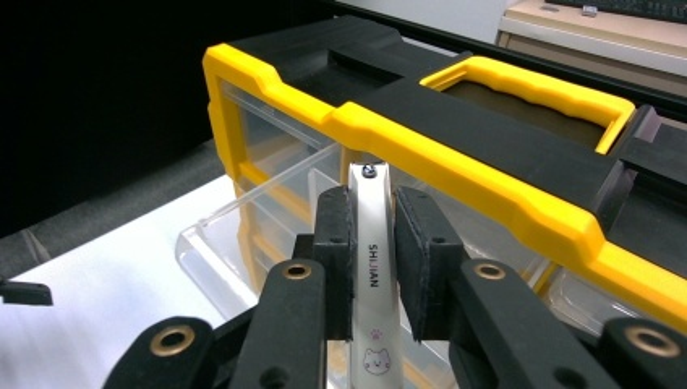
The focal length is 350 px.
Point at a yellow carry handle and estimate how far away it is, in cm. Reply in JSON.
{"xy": [525, 89], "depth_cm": 24.1}
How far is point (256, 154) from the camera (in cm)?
29.8
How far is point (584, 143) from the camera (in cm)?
20.5
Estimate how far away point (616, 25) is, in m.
1.091
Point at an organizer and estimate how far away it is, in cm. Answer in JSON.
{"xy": [452, 153], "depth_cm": 16.3}
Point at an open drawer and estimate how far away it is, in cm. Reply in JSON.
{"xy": [243, 211], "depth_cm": 17.0}
